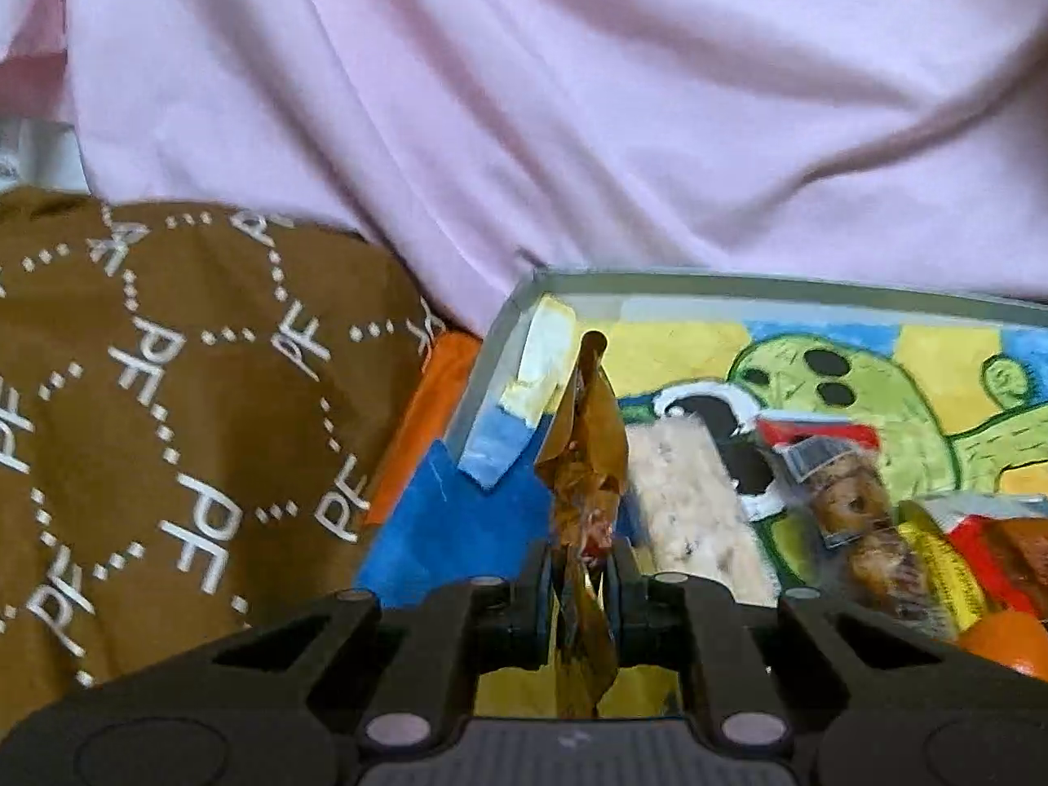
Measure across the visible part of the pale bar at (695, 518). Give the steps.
Real size: about 3.6 cm
Edge pixels: (644, 542), (740, 498)
Apparent size = sqrt((740 - 644)^2 + (542 - 498)^2) = 106 px
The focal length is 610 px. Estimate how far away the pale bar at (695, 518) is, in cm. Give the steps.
Depth = focal length * real size / apparent size = 610 * 3.6 / 106 = 20.7 cm
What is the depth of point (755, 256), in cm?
31.1
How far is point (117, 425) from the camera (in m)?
0.167
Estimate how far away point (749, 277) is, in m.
0.305
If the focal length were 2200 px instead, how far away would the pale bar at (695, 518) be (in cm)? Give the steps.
Depth = focal length * real size / apparent size = 2200 * 3.6 / 106 = 74.7 cm
